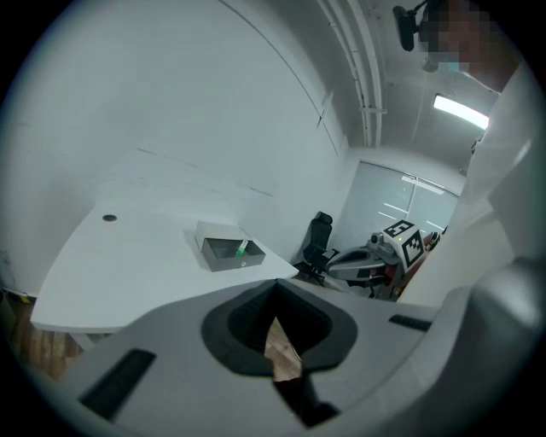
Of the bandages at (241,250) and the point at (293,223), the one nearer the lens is the bandages at (241,250).
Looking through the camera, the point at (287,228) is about 1.59 metres away.
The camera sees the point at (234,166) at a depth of 0.78 metres.
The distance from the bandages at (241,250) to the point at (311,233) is 1.79 metres.
